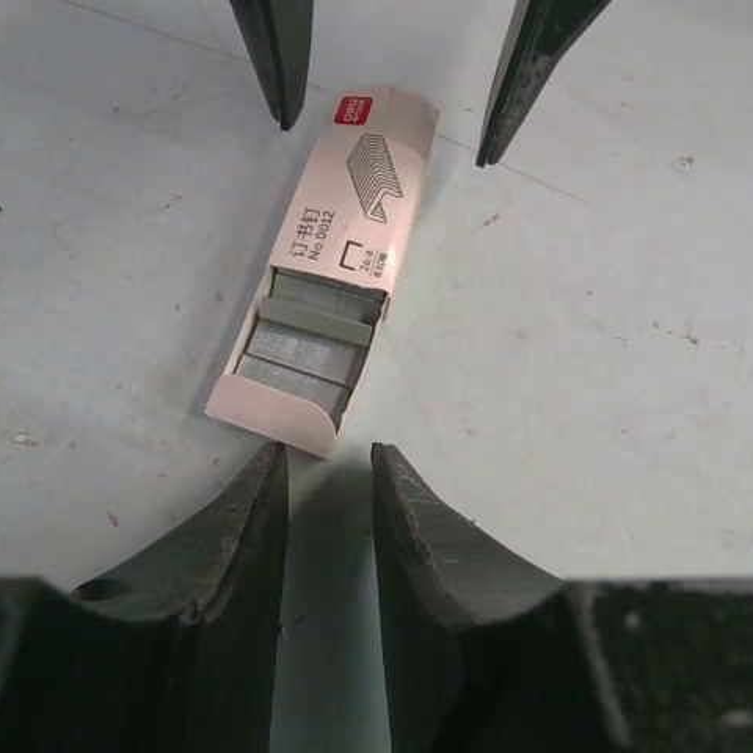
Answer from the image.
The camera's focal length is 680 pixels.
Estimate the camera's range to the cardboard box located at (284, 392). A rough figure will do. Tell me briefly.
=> Around 15 cm.
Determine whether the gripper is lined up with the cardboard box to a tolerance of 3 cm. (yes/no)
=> Yes
